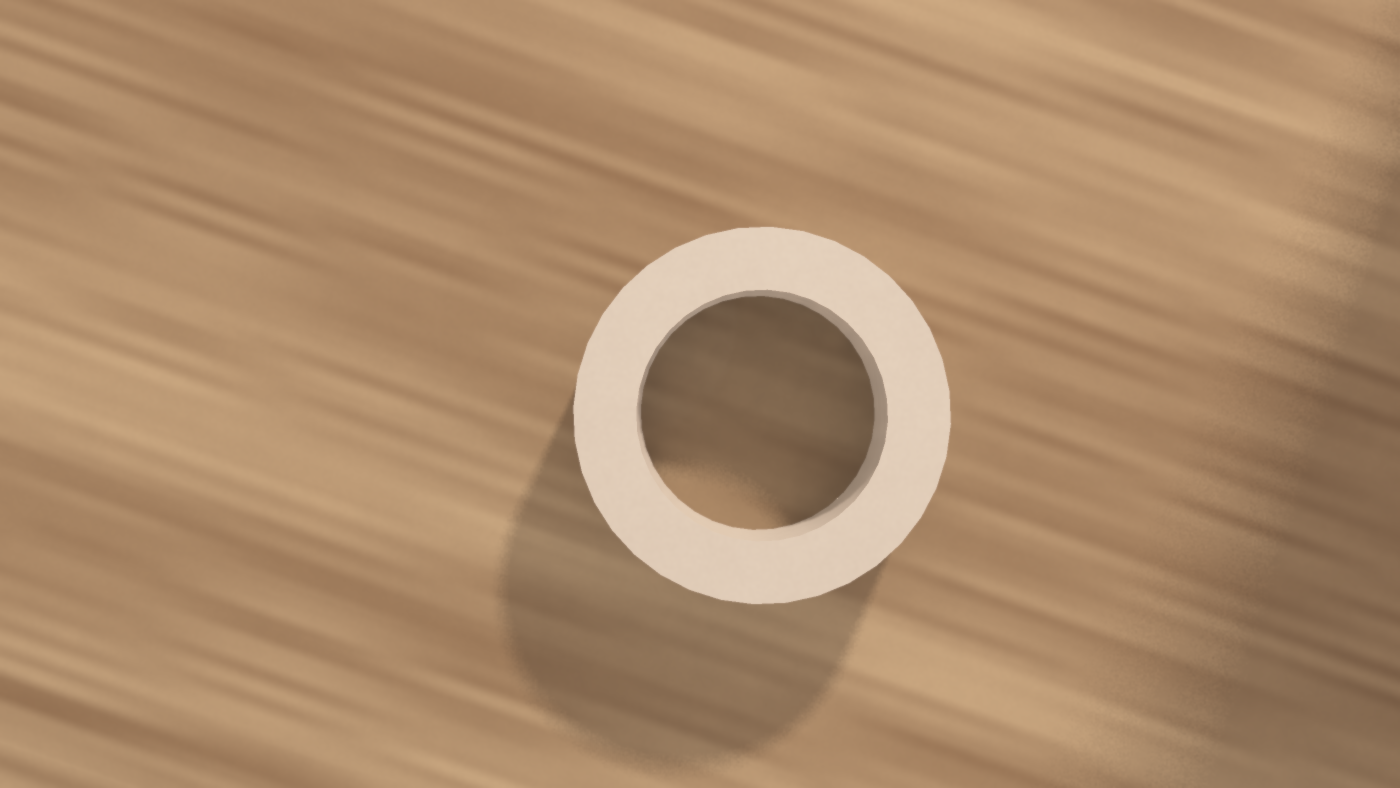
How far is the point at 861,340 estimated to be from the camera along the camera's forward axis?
0.252m

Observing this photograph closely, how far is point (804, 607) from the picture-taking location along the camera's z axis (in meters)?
0.269

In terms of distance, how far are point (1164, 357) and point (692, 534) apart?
0.071 meters

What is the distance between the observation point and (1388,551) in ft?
0.882

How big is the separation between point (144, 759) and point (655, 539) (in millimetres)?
79

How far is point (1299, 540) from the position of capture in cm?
26.9

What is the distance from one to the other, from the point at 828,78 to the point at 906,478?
2.27 inches

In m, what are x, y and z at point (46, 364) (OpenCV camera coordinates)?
(-0.089, -0.004, 0.269)

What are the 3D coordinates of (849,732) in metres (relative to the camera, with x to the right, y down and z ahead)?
(0.020, 0.046, 0.269)

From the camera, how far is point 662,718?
0.269 m

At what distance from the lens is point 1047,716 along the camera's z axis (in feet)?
0.883

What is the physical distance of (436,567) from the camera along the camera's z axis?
0.269 meters

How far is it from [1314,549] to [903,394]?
6.5cm

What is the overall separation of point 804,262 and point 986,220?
0.033 m

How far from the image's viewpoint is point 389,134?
0.268 m

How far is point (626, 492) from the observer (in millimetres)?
250

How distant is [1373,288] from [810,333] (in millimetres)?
77

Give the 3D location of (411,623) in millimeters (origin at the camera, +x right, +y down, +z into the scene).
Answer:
(-39, 31, 269)
